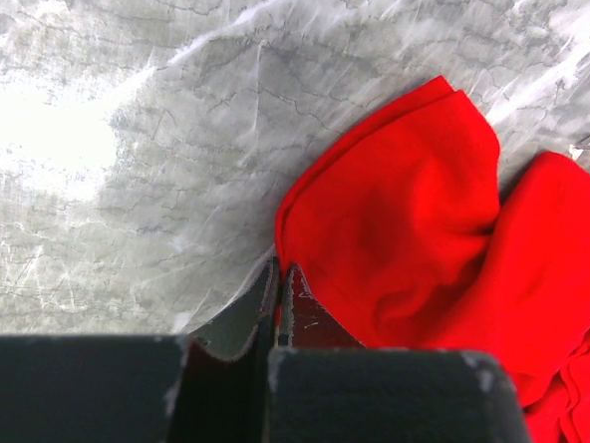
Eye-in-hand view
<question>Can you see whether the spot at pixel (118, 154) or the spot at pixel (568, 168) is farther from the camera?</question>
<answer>The spot at pixel (568, 168).</answer>
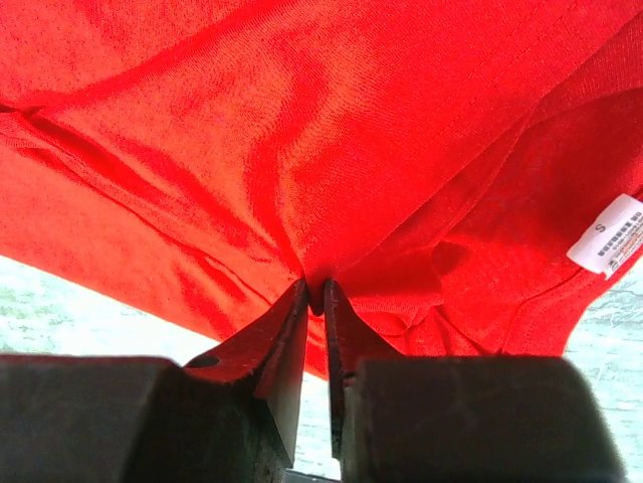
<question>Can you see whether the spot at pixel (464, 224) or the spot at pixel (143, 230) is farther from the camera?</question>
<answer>The spot at pixel (143, 230).</answer>
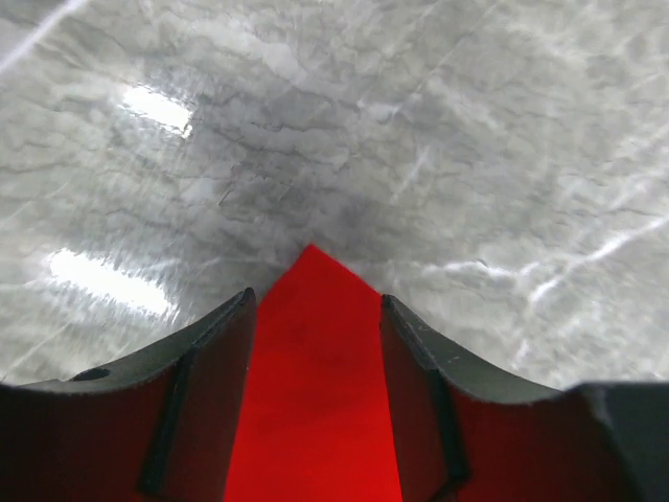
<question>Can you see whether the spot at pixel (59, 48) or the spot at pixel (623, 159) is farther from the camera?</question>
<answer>The spot at pixel (623, 159).</answer>
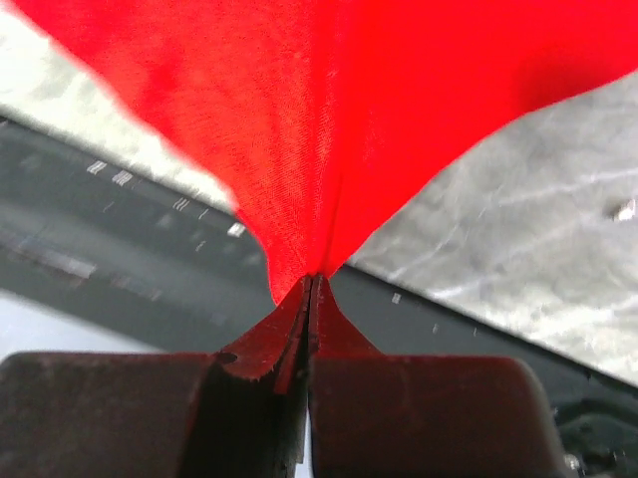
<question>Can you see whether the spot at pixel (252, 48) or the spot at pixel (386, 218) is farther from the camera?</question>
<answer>The spot at pixel (386, 218).</answer>
